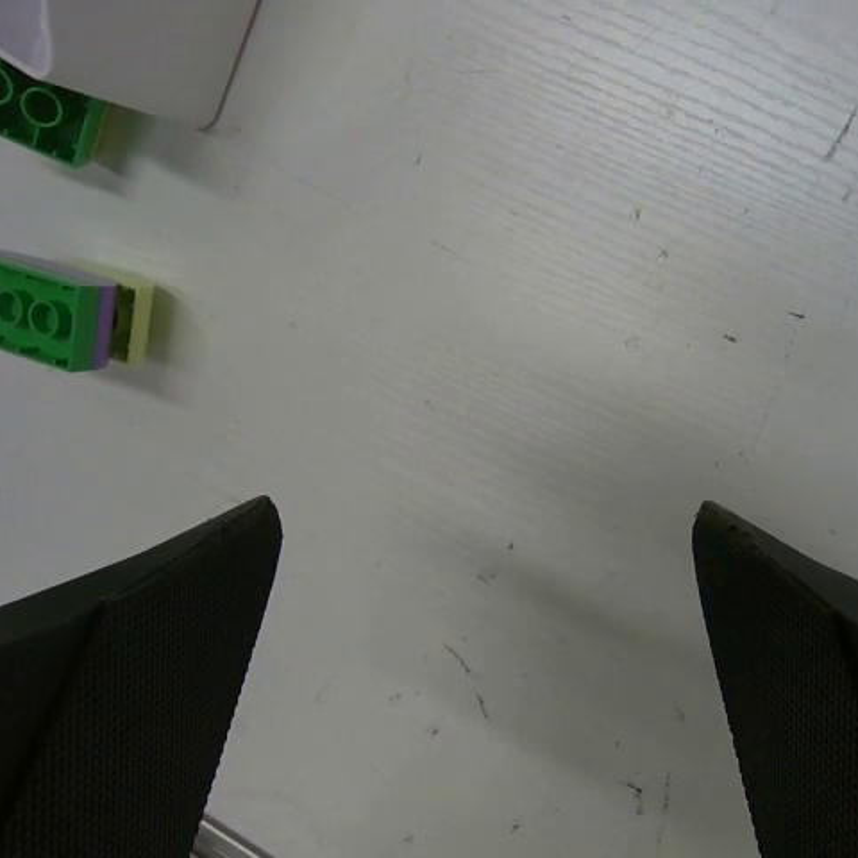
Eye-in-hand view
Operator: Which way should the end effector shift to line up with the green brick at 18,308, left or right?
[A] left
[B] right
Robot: [A]
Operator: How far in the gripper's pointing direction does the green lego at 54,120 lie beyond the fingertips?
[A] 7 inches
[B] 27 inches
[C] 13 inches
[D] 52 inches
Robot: [A]
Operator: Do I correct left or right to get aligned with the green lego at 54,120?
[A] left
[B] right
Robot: [A]
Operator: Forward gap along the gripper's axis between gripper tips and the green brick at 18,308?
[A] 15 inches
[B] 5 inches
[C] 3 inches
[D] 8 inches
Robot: [B]
